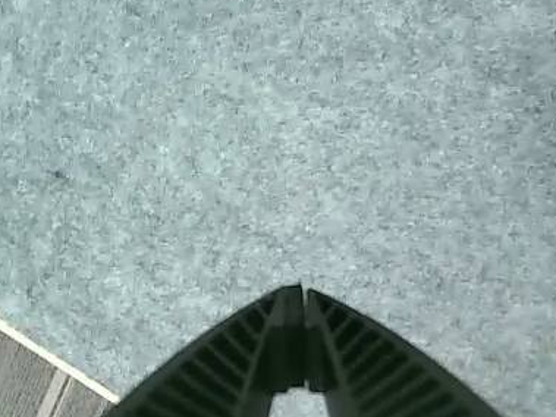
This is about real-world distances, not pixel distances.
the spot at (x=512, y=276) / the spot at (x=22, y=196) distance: 8.7 inches.
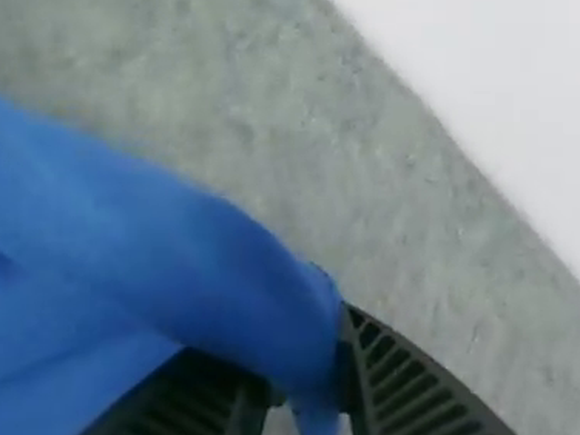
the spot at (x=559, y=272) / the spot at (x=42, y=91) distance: 11.8 inches.
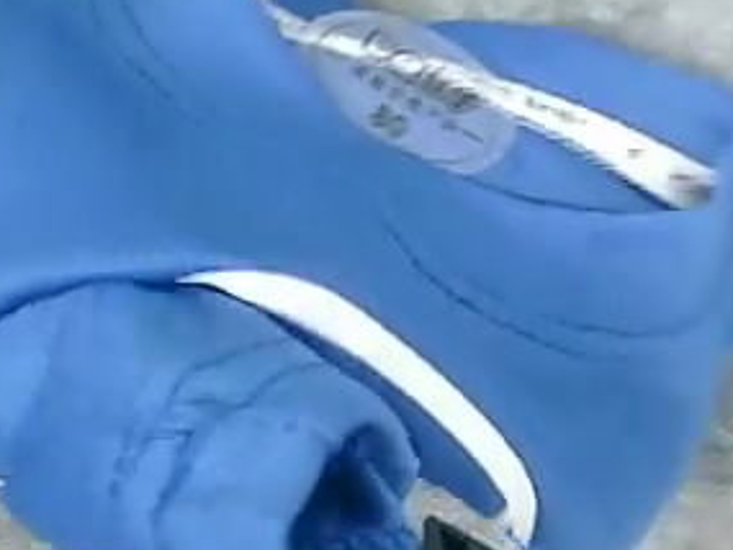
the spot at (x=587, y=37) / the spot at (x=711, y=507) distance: 4.2 inches.
